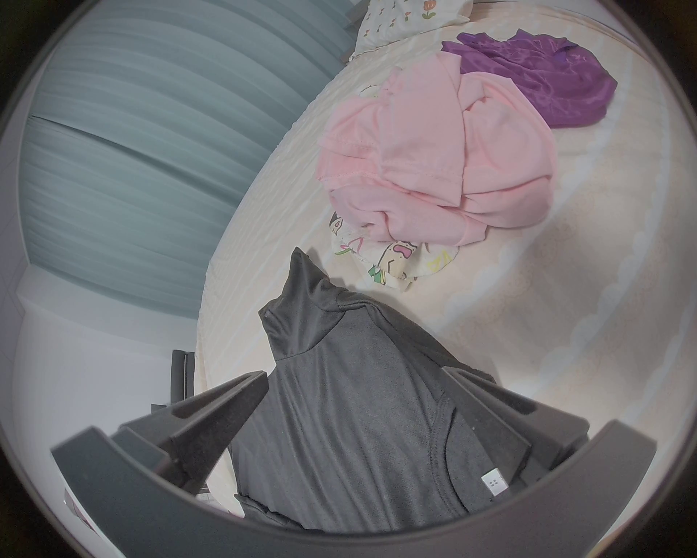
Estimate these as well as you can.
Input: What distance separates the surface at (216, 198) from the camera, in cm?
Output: 116.2 centimeters
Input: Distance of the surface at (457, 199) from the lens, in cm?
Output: 10.2 centimeters
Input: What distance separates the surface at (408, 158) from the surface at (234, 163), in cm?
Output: 142.6 centimeters
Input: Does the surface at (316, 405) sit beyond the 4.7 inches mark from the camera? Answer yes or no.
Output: yes
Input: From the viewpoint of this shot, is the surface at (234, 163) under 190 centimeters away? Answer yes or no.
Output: yes
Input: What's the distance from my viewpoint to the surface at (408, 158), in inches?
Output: 4.3 inches
